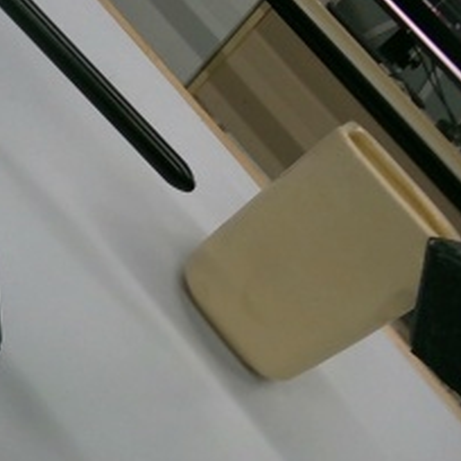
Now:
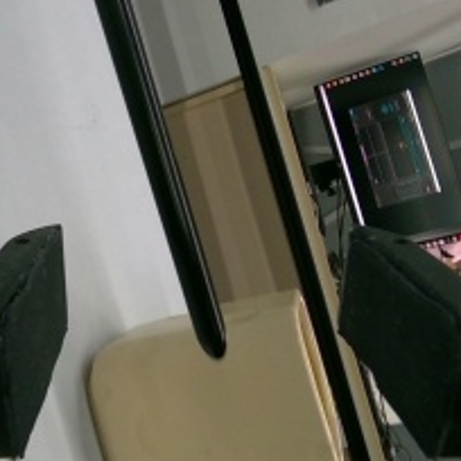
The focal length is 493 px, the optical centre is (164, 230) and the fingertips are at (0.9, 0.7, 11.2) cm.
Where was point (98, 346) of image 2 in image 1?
[186, 255]
